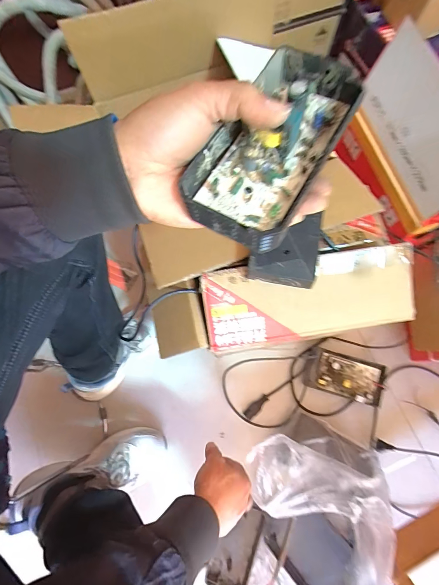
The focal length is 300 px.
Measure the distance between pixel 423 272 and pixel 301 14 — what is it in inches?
20.85

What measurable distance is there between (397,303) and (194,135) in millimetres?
387

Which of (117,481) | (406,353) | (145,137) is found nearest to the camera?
(145,137)

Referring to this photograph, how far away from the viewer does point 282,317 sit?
0.45m

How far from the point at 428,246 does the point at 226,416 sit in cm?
55.4

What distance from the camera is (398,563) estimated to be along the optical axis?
512 mm

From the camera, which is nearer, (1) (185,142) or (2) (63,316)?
(1) (185,142)

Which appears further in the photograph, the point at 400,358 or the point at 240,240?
the point at 400,358

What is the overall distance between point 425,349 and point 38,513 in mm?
754

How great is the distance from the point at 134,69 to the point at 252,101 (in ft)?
1.54

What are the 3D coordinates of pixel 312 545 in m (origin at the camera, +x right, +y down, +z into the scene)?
(0.188, 0.515, 0.614)

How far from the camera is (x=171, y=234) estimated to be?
490 millimetres

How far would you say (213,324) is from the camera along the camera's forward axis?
1.493 feet

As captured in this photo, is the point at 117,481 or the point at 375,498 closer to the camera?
the point at 375,498

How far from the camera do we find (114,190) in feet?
0.68

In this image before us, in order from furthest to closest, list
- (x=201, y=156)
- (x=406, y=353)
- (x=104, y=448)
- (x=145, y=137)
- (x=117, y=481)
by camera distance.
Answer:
(x=406, y=353) → (x=104, y=448) → (x=117, y=481) → (x=201, y=156) → (x=145, y=137)

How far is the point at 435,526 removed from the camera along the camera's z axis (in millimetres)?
538

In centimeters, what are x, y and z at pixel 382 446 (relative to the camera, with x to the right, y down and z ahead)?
(34.7, 32.8, 64.6)

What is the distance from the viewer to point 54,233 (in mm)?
229

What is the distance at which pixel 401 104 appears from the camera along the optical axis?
48.1 centimetres

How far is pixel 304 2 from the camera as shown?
536 mm

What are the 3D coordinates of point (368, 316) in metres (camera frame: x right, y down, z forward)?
(0.224, 0.035, 0.454)

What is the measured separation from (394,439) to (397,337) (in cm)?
22.3
